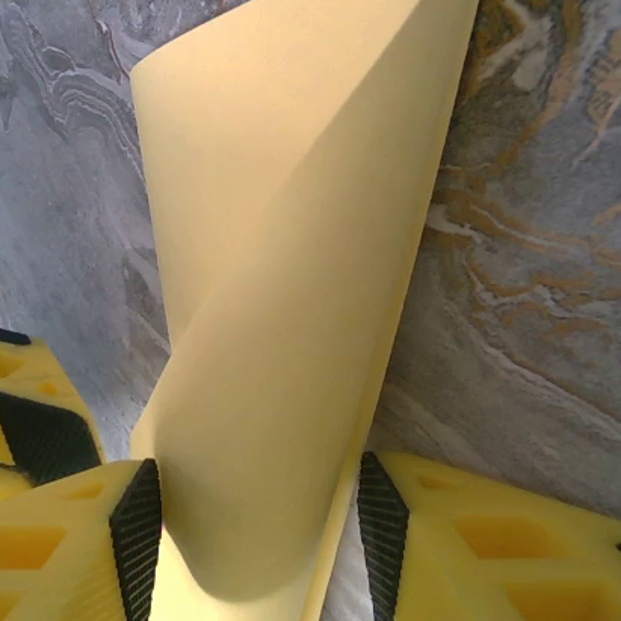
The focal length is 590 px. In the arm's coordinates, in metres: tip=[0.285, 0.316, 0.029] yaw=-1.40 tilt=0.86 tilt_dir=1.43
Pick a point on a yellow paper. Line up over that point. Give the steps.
Yellow paper: pixel (293, 117)
Where the gripper would land: (287, 469)
Offset right in the image ≈ -0.001 m
Offset up in the image ≈ 0.056 m
Image right, in the arm's axes = (cos(yaw), sin(yaw)) = (cos(-1.40), sin(-1.40)) = (0.170, -0.985)
Image up, in the arm's axes = (-sin(yaw), cos(yaw)) = (0.985, 0.170)
Move = offset right * image right + offset up * image up = -0.001 * (0.170, -0.985) + 0.056 * (0.985, 0.170) = (0.055, 0.011) m
Goal = tip + move = (0.285, 0.316) + (0.055, 0.011) = (0.340, 0.327) m
Length of the move = sqrt(0.055^2 + 0.011^2) = 0.056 m
Lined up before moving (within 0.02 m)? 0.056 >= 0.02, so no
